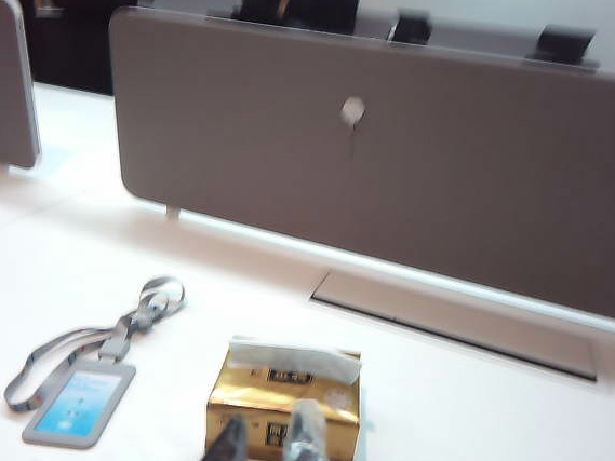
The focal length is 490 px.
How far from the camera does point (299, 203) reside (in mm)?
777

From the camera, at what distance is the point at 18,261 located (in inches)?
27.96

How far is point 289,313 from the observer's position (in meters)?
0.65

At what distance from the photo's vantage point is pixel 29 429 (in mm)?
452

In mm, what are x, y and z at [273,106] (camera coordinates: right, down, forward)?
(-49, -183, 725)

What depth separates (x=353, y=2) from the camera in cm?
357.1

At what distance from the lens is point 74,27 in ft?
6.18

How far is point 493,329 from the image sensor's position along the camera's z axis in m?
0.66

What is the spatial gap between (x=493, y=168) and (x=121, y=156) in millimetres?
612

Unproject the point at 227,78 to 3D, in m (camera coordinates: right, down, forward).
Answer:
(-0.119, -0.227, 0.734)

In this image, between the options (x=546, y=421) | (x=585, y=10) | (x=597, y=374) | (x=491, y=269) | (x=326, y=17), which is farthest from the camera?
(x=326, y=17)

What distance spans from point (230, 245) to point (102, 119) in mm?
839

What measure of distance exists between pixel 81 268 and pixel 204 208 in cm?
22.0

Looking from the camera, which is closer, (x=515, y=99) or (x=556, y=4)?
(x=515, y=99)

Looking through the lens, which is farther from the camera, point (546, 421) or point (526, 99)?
point (526, 99)

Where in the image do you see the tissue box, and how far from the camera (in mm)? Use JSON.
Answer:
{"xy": [284, 403], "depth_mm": 432}

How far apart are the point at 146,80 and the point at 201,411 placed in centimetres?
53.2

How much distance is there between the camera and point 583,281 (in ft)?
2.19
